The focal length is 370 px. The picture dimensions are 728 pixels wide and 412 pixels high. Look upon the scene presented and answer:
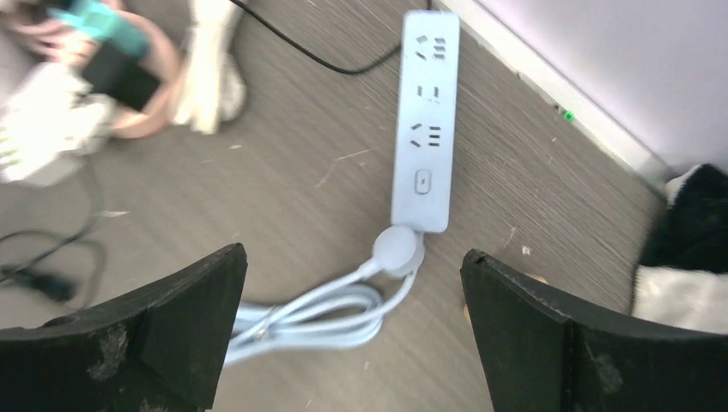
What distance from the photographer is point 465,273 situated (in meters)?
0.145

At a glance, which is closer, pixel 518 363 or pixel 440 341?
pixel 518 363

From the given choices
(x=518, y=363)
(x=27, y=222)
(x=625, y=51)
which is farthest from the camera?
(x=27, y=222)

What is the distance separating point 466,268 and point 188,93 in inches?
10.17

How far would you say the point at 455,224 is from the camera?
1.019 ft

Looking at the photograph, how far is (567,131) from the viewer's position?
1.027ft

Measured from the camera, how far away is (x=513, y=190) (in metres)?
0.311

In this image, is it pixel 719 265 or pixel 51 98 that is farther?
pixel 51 98

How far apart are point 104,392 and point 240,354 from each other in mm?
249

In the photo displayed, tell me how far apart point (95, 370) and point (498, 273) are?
10.2cm

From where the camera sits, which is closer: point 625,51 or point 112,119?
point 625,51

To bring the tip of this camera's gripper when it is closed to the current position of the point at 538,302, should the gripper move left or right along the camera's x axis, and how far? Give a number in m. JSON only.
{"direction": "right", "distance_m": 0.046}

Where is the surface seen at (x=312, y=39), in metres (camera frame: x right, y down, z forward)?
(-0.041, -0.150, 0.325)

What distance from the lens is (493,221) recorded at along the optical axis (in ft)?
1.016

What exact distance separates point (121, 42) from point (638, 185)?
41.9 cm

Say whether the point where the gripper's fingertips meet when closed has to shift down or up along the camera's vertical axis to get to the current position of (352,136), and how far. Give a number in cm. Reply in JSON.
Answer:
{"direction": "up", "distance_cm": 8.2}

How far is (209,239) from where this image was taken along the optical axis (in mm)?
317

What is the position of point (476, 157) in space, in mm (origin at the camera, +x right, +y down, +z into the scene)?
(99, -45, 314)

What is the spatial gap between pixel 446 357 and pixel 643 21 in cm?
27.2

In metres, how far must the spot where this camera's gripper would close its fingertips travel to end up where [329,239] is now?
0.165

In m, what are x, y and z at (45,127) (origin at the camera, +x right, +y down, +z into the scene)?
(-0.239, -0.063, 0.279)

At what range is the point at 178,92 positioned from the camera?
11.86 inches

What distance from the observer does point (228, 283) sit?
13.2cm

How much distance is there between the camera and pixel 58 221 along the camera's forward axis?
0.322 m

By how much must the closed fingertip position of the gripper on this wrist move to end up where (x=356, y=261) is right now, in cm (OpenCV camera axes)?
(0.1, 2.4, 16.2)

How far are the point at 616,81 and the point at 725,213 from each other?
121 mm

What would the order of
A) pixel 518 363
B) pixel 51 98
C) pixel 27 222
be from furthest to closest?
1. pixel 27 222
2. pixel 51 98
3. pixel 518 363
